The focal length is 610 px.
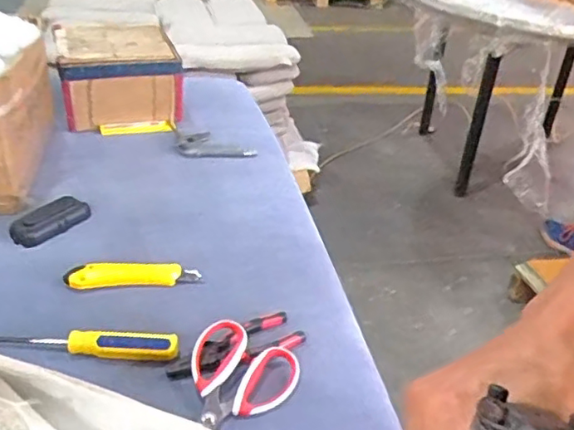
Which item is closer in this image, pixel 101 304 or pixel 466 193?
pixel 101 304

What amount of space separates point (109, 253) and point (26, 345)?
0.17m

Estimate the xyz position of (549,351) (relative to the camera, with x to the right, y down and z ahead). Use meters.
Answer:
(0.118, 0.062, 0.279)

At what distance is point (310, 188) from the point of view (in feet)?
8.01

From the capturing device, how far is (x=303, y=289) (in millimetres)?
771

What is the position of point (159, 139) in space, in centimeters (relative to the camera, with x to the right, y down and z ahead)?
(-23.0, -13.6, 108.9)

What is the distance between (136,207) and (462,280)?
4.723 feet

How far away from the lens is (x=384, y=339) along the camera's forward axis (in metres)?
1.74

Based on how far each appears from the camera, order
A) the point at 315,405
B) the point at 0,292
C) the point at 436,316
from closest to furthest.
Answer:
the point at 315,405
the point at 0,292
the point at 436,316

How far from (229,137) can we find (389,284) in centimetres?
108.2

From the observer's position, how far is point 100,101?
1092 mm

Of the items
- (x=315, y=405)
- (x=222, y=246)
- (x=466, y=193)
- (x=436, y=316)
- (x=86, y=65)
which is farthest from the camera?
(x=466, y=193)

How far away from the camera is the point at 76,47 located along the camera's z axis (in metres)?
1.12

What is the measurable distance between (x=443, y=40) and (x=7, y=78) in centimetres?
219.2

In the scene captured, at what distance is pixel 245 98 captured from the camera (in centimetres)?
137.7

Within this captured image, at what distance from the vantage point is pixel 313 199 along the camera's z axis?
2384 mm

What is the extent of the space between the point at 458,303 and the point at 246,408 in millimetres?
1458

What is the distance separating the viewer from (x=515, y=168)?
223.1 centimetres

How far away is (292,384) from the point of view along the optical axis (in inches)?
24.86

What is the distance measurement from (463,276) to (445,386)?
189.2 cm

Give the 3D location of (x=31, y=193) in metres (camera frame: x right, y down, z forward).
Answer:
(-0.379, -0.033, 0.885)

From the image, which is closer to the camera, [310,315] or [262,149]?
[310,315]

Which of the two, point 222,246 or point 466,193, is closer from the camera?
point 222,246
